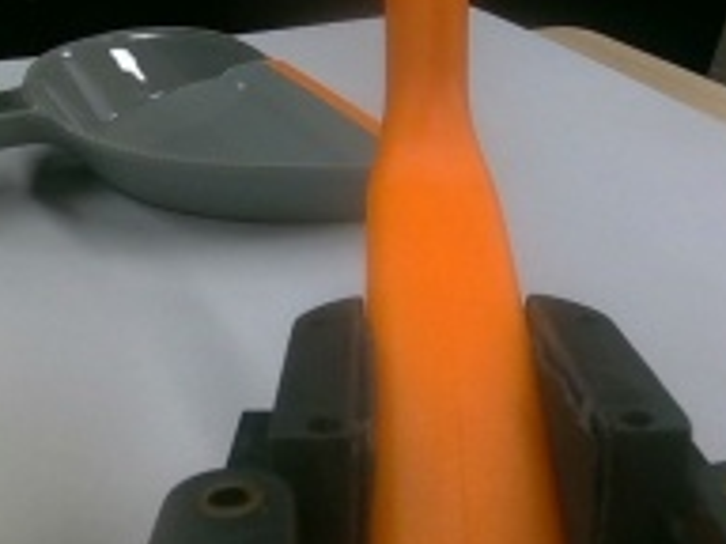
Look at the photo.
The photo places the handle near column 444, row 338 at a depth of 0.09 m.
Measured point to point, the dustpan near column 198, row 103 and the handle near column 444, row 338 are 0.33 m apart.
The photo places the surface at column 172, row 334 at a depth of 0.25 m.
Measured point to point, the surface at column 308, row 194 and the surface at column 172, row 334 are 0.08 m apart.
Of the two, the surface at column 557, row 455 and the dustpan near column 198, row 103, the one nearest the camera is the surface at column 557, row 455.
